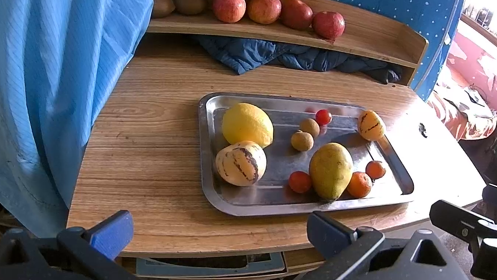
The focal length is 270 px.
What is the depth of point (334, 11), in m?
0.531
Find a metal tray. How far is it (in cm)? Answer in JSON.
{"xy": [269, 196], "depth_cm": 28.7}
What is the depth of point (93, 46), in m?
0.275
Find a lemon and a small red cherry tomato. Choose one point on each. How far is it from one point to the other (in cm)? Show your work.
Lemon: pixel (245, 121), depth: about 29.8 cm
Small red cherry tomato: pixel (300, 181), depth: about 28.9 cm
Offset in the image plane: about 8.9 cm
Depth offset = 29.8 - 28.9 = 0.9 cm
Total distance = sqrt(offset in the image plane^2 + depth offset^2) = sqrt(8.9^2 + 0.9^2) = 8.9 cm
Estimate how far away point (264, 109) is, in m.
0.397
